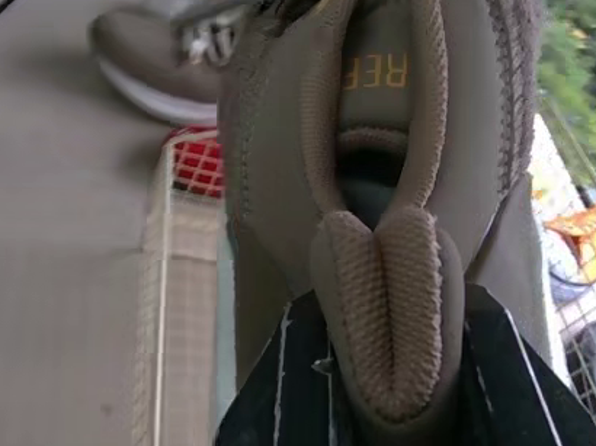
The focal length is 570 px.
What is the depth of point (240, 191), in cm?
11.5
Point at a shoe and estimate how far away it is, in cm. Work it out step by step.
Position in the image: (380, 92)
Endpoints: (232, 234), (539, 237)
Apparent size = √((539 − 232)² + (237 − 234)²) = 307 px
Actual size ≈ 6.3 cm
Distance from the camera = focal length × actual size ÷ apparent size = 570 × 6.3 ÷ 307 = 11.7 cm
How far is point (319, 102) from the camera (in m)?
0.106
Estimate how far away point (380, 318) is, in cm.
6.7
